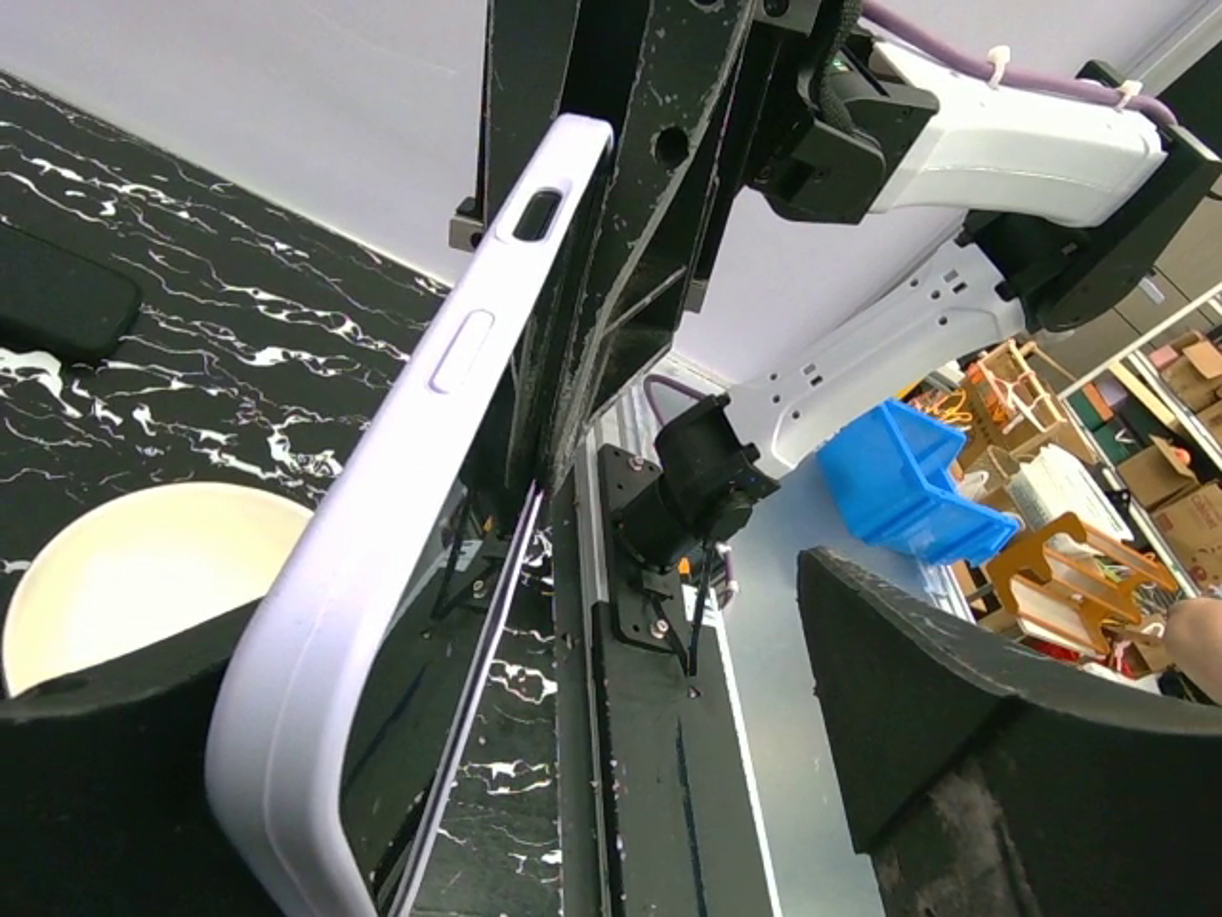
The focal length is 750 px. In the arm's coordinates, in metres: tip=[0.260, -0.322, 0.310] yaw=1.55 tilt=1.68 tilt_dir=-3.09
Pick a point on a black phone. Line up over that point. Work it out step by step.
Black phone: at (69, 306)
Spot straight below the gripper: below the image
Gap right in the image ≈ -0.209 m
Gap up in the image ≈ 0.289 m
Image right, in the arm's axes = (cos(yaw), sin(yaw)) = (cos(1.55), sin(1.55)) = (0.021, 1.000)
Image up, in the arm's axes = (-sin(yaw), cos(yaw)) = (-1.000, 0.021)
Move = gap right × image right + gap up × image up = -0.209 × (0.021, 1.000) + 0.289 × (-1.000, 0.021) = (-0.293, -0.203) m
Goal = tip + move = (0.260, -0.322) + (-0.293, -0.203) = (-0.033, -0.525) m
Length of the move = √((-0.293)² + (-0.203)²) = 0.356 m
Already lined up (within 0.02 m)? 0.356 ≥ 0.02, so no
